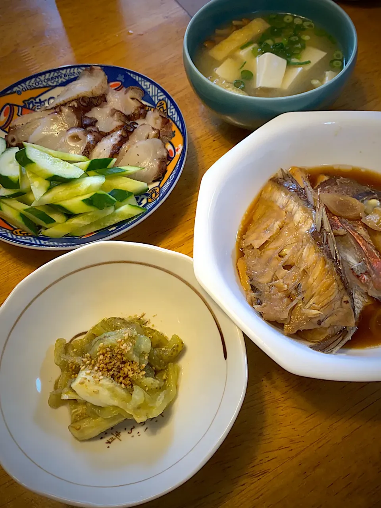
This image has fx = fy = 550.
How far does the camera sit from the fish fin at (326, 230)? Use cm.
31.4 cm
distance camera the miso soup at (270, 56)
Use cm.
37.9 cm
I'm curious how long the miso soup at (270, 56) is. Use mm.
104 mm
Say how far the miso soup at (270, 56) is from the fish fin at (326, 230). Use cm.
14.1 cm
